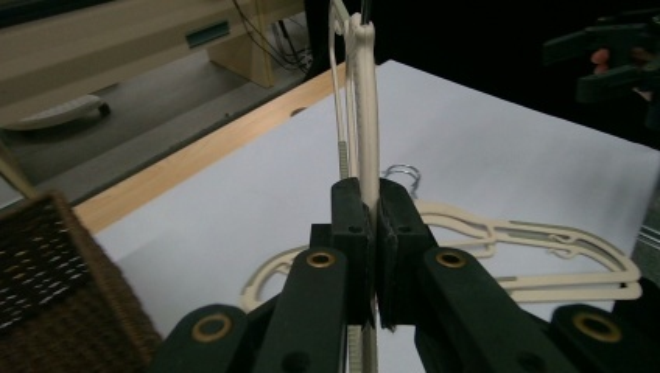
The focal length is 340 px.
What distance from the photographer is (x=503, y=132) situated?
542 mm

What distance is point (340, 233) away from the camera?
7.8 centimetres

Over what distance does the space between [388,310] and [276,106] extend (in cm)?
60.9

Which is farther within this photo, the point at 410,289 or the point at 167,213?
the point at 167,213

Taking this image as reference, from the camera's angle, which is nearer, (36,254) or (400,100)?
(36,254)

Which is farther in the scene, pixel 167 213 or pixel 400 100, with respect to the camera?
pixel 400 100

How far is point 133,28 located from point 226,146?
104.2cm

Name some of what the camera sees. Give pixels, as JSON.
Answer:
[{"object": "thin hanger bar", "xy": [366, 94]}]

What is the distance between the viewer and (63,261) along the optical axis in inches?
13.40

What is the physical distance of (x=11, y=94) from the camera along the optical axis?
1104 millimetres

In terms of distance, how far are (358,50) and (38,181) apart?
179.1cm

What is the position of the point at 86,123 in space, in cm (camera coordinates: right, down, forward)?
(-122.2, -31.7, 167.7)

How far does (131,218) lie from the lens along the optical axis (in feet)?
1.437

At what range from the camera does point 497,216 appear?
1.387ft

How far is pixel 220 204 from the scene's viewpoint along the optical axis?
0.451 meters

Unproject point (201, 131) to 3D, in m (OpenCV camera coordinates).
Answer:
(-0.615, -0.264, 1.607)

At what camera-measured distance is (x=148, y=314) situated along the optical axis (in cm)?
34.4

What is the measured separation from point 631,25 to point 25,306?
25.59 inches
